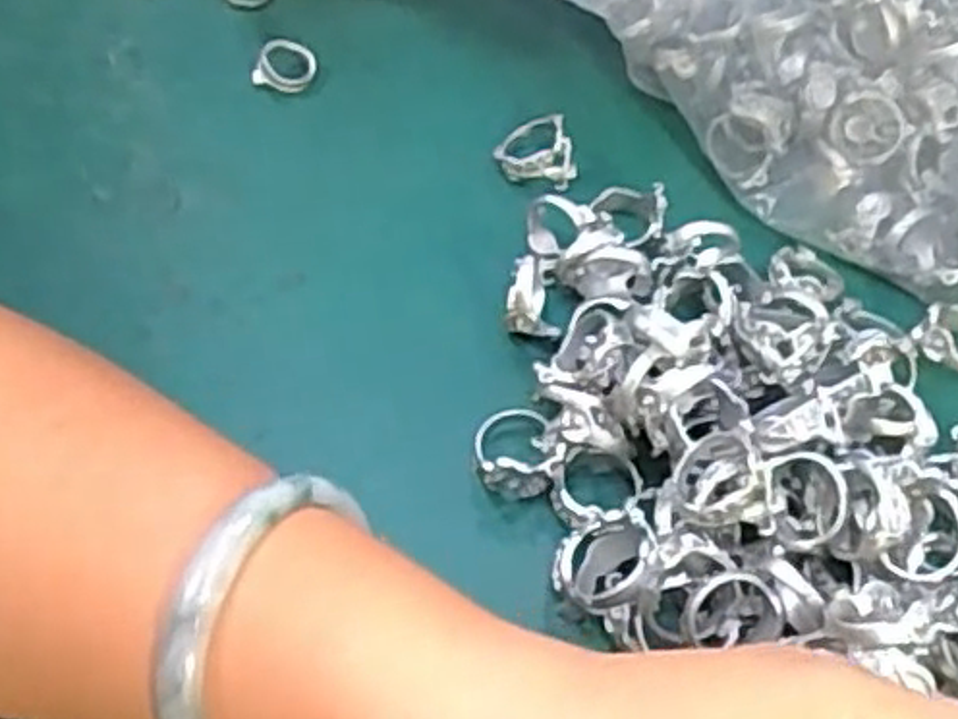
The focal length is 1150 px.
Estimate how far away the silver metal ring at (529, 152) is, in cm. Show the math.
Endpoints: (493, 152), (574, 152)
Actual size ~ 2.9 cm
Apparent size = 574 - 493 = 81 px
Distance from the camera = focal length * actual size / apparent size = 1150 * 2.9 / 81 = 41.2 cm
